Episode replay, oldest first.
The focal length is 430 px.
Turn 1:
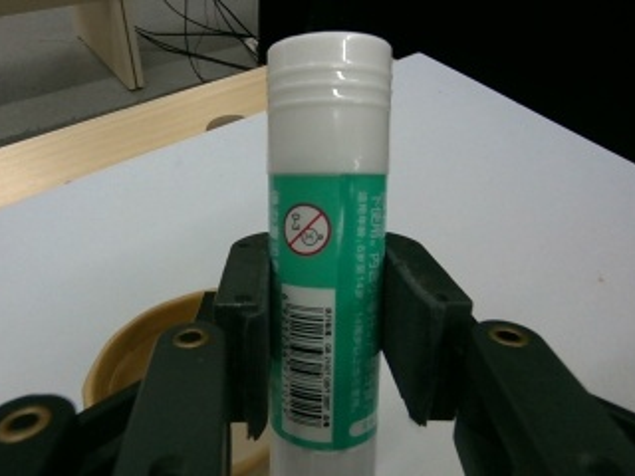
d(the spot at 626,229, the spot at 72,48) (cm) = 206
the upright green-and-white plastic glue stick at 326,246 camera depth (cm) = 8
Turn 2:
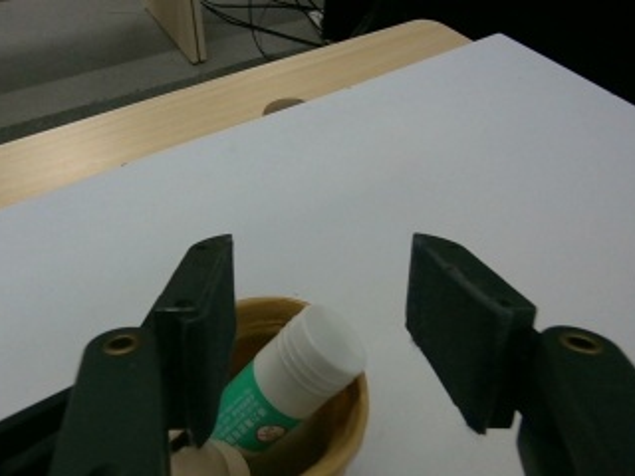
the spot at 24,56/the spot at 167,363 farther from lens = spot at 24,56
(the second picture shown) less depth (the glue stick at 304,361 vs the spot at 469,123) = glue stick at 304,361
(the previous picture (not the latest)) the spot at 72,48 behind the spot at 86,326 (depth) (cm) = 152
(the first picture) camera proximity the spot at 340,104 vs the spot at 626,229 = spot at 340,104
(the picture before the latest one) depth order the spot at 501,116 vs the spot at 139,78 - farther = spot at 139,78
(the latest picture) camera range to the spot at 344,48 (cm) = 46
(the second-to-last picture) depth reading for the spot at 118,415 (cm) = 6
